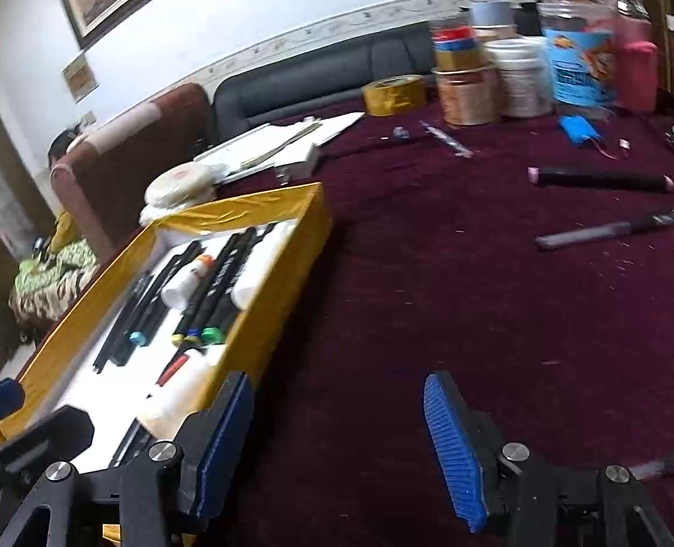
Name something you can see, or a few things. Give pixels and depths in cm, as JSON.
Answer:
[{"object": "black marker", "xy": [601, 180], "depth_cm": 26.3}, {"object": "grey pen", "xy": [607, 229], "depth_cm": 22.1}]

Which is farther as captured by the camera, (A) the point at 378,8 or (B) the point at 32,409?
(A) the point at 378,8

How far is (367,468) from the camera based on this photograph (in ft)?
0.521

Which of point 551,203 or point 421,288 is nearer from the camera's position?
point 421,288

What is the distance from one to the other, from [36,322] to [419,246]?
2.579 meters

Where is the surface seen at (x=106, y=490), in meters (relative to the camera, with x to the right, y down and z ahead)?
(-0.048, 0.045, 0.057)

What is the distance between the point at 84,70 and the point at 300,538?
8.995 feet

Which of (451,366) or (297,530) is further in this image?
(451,366)

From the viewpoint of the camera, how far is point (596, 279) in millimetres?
199

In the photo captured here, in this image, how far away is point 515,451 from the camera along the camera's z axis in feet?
0.243

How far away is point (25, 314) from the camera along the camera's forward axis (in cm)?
179.7

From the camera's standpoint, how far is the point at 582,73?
0.335 m

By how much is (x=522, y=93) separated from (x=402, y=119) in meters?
0.194

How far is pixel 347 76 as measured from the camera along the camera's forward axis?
4.575 feet

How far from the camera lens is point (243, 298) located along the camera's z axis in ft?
0.853

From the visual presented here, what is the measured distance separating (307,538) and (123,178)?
151.4 cm

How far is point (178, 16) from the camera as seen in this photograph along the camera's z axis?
1.506 m

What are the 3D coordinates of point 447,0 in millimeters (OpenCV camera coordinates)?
(491, -1219, 1268)
